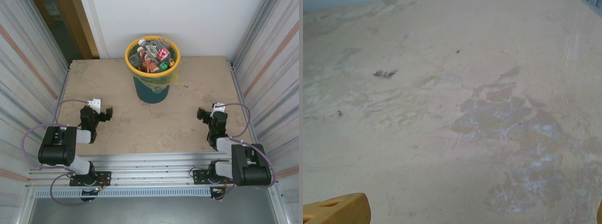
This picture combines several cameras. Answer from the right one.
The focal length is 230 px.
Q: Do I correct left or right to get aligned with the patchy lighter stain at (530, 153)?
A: Right, judging by the image.
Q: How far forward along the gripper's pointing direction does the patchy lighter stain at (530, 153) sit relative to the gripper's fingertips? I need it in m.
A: Around 0.098 metres to go.
